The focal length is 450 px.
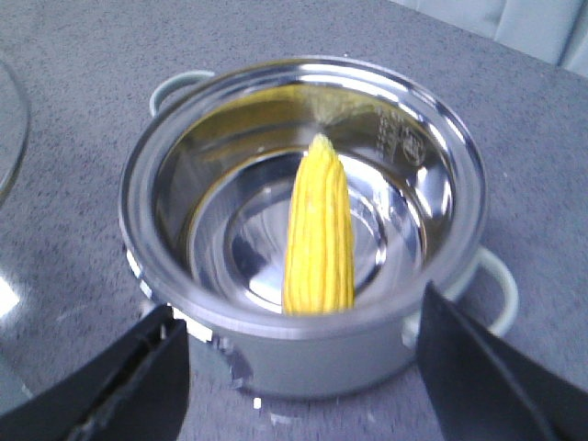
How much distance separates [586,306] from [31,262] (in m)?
0.486

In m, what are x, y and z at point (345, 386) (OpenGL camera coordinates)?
(0.036, -0.116, -0.299)

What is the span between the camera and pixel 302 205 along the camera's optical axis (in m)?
0.332

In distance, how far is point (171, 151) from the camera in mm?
324

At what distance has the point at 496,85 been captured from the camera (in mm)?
536

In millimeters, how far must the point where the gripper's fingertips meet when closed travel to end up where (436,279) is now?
150

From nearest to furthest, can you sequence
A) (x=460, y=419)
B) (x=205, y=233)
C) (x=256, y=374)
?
(x=460, y=419)
(x=256, y=374)
(x=205, y=233)

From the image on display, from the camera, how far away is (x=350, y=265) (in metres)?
0.307

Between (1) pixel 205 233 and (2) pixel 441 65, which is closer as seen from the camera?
(1) pixel 205 233

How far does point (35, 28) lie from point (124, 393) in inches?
28.32

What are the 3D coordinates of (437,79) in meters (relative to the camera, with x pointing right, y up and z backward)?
(0.177, 0.157, -0.548)

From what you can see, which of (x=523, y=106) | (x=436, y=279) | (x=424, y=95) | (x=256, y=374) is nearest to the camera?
(x=436, y=279)

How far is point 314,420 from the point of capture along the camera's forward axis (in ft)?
1.090

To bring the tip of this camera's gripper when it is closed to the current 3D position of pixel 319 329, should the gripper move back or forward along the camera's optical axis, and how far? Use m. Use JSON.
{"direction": "forward", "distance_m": 0.117}

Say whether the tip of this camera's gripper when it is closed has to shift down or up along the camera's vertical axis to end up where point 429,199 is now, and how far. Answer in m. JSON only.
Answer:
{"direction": "up", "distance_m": 0.039}

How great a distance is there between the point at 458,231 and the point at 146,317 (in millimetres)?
209

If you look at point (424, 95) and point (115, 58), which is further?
point (115, 58)

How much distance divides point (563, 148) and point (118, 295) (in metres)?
0.463

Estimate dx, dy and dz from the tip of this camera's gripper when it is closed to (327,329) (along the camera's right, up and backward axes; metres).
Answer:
(0.016, -0.029, -0.116)

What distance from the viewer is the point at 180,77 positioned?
372mm

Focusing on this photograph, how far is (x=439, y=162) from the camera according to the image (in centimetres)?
31.9

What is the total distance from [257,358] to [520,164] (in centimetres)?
35.4

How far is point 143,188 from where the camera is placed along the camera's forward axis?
29.8 centimetres

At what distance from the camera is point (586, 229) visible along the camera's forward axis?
41.7 cm

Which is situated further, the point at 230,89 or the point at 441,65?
the point at 441,65

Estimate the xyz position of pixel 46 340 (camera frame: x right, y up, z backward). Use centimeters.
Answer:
(-20.2, -10.8, -37.7)

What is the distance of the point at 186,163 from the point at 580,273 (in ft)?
1.125
